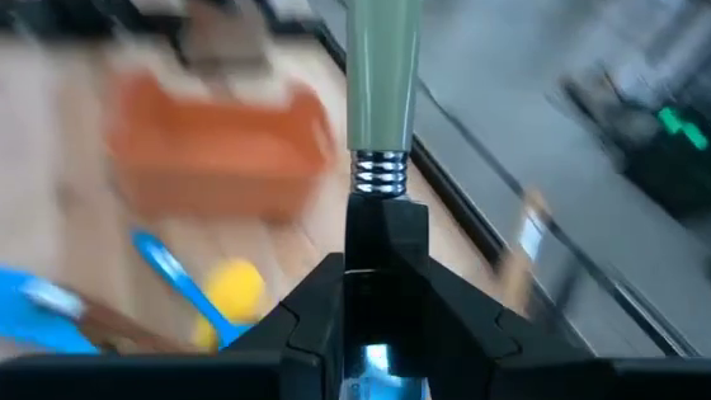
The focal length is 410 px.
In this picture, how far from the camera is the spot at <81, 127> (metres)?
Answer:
0.432 m
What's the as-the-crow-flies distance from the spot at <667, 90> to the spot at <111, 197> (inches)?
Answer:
143.2 in
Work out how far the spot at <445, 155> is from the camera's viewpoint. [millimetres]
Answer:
2156 mm
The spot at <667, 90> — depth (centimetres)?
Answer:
298.5 cm
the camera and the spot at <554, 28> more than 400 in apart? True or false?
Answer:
false
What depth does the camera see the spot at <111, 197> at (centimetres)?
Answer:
38.4 cm
